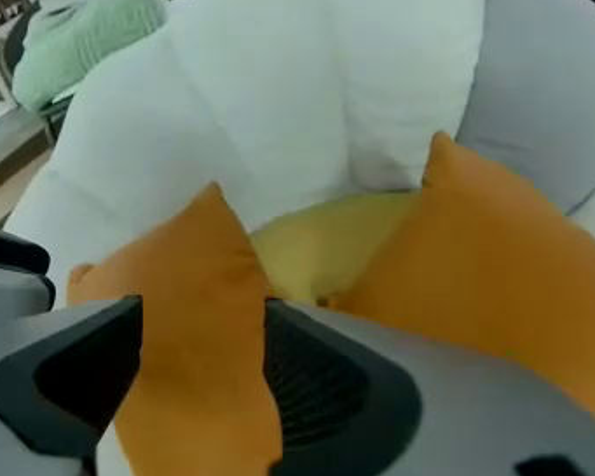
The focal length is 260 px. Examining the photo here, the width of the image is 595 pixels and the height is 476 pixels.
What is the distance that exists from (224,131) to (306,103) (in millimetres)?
117

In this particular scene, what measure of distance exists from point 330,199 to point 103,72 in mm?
380

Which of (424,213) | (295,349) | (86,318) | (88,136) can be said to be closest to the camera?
(86,318)

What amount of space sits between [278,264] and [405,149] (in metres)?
0.218

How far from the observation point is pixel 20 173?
70.7 centimetres

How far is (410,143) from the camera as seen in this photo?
0.336 metres

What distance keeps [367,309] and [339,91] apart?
265mm

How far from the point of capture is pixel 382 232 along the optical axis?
33.8cm

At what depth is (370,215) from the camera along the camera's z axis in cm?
35.8

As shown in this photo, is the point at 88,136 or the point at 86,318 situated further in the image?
the point at 88,136

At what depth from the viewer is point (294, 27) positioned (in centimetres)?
28.0

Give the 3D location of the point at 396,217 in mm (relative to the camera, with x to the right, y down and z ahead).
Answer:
(126, -23, 349)

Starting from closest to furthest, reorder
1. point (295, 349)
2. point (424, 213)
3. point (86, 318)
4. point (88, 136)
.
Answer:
point (86, 318)
point (295, 349)
point (424, 213)
point (88, 136)

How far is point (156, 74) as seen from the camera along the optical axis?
26.8 cm

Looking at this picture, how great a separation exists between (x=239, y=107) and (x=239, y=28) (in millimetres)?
109

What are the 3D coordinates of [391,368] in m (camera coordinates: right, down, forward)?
(0.027, 0.036, 0.076)

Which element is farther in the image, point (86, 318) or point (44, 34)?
point (44, 34)

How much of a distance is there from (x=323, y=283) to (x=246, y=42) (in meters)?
0.311

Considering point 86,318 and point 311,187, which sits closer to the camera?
point 86,318

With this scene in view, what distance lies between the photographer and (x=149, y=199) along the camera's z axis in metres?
0.290

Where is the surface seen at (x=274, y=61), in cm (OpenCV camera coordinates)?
(-1.6, -22.3, 29.4)

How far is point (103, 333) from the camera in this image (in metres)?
0.073

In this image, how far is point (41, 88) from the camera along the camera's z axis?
26.9cm
